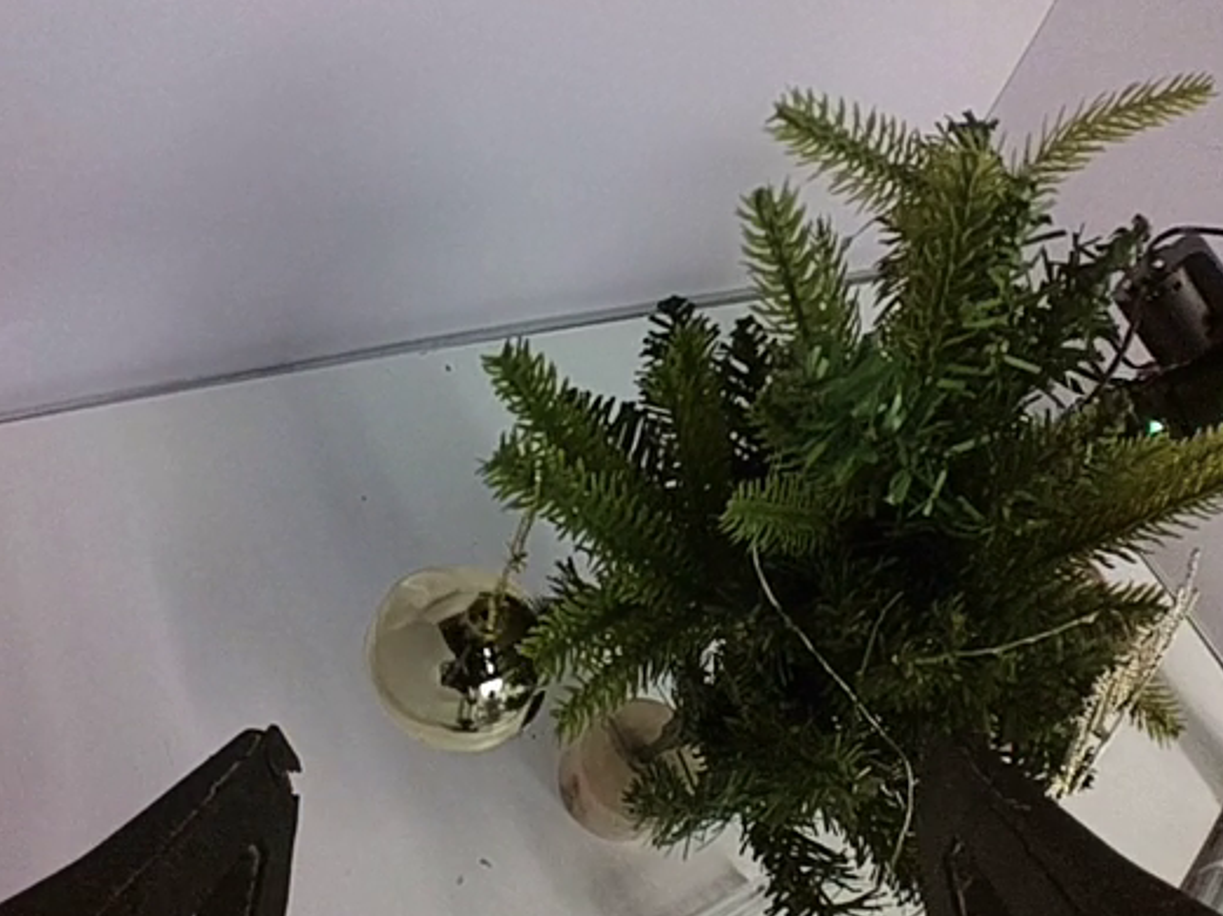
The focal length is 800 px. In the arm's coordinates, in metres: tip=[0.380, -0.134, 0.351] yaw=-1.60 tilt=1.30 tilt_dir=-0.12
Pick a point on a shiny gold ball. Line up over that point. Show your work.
Shiny gold ball: pixel (454, 654)
Going straight down, the gripper lands: below the picture
Offset right in the picture: about -0.011 m
Offset up in the picture: about 0.072 m
Picture right, in the arm's axes = (cos(yaw), sin(yaw)) = (cos(-1.60), sin(-1.60)) = (-0.029, -1.000)
Picture up, in the arm's axes = (-sin(yaw), cos(yaw)) = (1.000, -0.029)
Move = offset right * picture right + offset up * picture up = -0.011 * (-0.029, -1.000) + 0.072 * (1.000, -0.029) = (0.072, 0.009) m
Target = tip + move = (0.380, -0.134) + (0.072, 0.009) = (0.452, -0.125) m
Length of the move = sqrt(0.072^2 + 0.009^2) = 0.073 m
Already lined up (within 0.02 m)? 0.073 >= 0.02, so no
